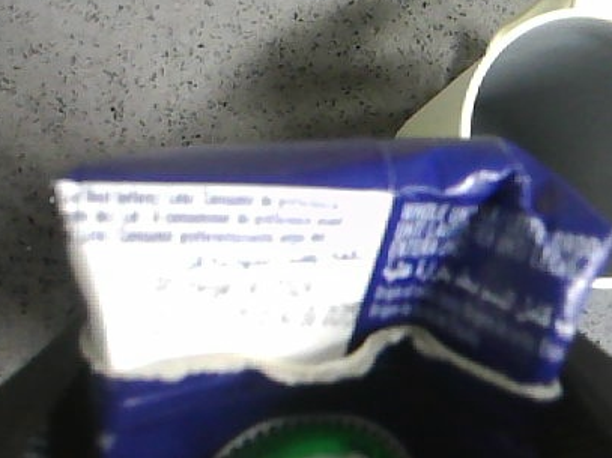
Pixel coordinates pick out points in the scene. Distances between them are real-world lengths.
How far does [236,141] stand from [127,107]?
47 mm

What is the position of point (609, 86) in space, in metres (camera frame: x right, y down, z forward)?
(0.102, -0.048, 0.243)

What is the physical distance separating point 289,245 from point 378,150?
0.048 feet

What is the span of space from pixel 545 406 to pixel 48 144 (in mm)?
252

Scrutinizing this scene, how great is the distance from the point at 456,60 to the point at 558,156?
0.072 metres

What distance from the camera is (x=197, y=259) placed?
0.256 feet

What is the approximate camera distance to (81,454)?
93mm

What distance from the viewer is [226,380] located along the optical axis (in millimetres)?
87

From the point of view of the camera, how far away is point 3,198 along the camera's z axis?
0.292 meters

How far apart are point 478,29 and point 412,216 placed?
27.0 cm

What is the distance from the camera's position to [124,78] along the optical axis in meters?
0.303

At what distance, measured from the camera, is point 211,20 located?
31.0 centimetres

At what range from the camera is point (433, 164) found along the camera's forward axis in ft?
0.268

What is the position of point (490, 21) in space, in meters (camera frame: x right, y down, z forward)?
(0.085, -0.095, 0.328)

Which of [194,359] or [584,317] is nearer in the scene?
[194,359]

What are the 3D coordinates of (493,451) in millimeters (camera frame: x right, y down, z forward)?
(23, 27, 93)

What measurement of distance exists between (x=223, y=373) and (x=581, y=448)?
0.131 ft

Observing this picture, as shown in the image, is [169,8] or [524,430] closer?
[524,430]

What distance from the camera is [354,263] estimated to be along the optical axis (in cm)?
8.3

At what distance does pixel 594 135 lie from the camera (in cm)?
25.8
